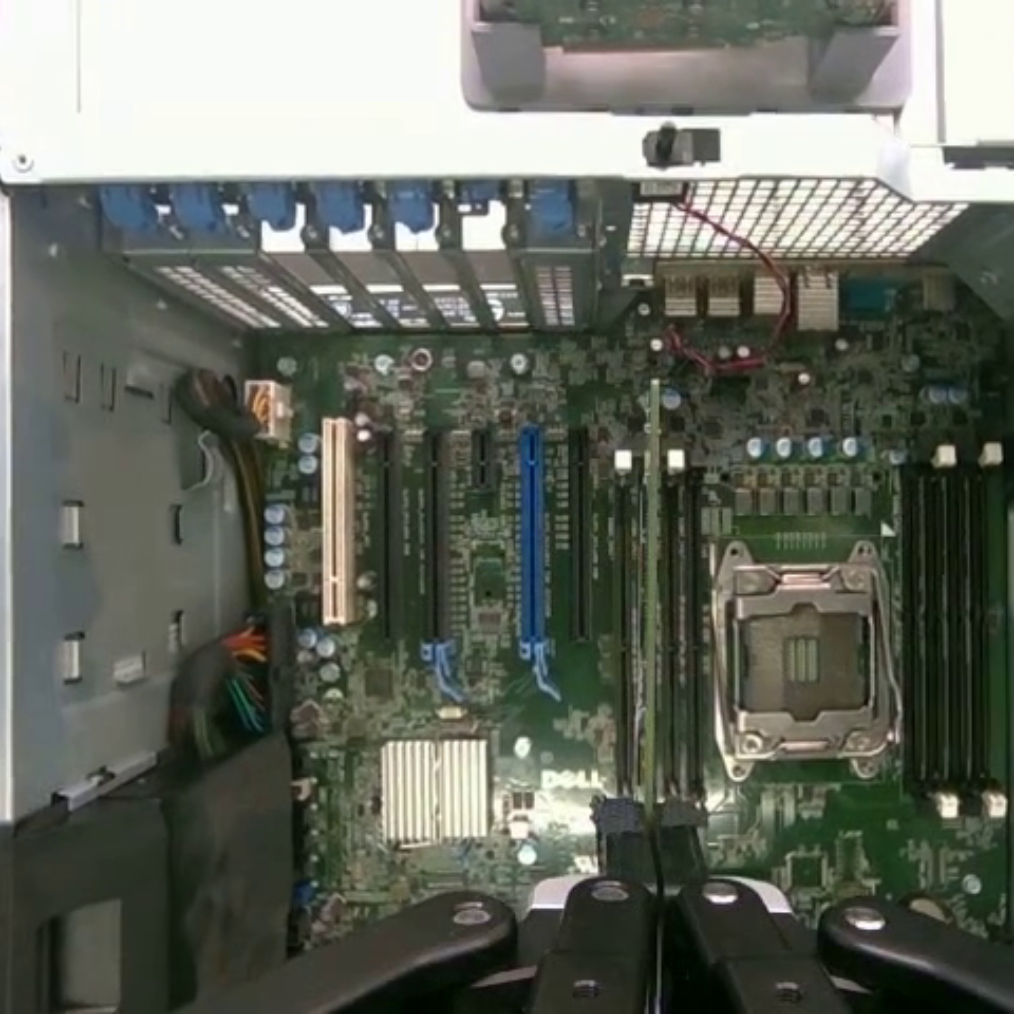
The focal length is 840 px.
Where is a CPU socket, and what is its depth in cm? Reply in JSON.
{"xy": [805, 681], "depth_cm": 35.7}
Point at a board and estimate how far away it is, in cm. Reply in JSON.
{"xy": [448, 780], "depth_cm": 35.1}
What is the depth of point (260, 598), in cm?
35.3
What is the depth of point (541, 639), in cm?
35.0
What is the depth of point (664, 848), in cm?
12.1
